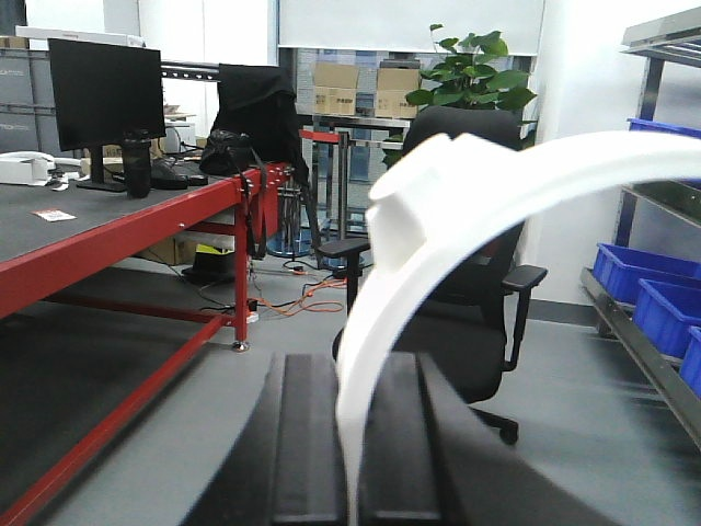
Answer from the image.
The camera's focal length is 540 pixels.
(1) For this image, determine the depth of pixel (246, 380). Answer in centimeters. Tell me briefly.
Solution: In camera coordinates, pixel (246, 380) has a depth of 213.2 centimeters.
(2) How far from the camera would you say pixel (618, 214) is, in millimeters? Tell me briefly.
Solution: Relative to the camera, pixel (618, 214) sits at a depth of 2514 millimeters.
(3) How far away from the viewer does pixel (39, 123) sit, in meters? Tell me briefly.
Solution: Pixel (39, 123) sits 2.216 meters from the camera.
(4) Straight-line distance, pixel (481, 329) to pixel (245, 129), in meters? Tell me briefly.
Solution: The distance from pixel (481, 329) to pixel (245, 129) is 1.360 meters.
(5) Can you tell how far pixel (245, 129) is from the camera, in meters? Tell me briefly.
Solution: Measured from the camera, pixel (245, 129) is 2.446 meters away.
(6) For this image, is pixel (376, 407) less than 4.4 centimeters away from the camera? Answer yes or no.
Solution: No
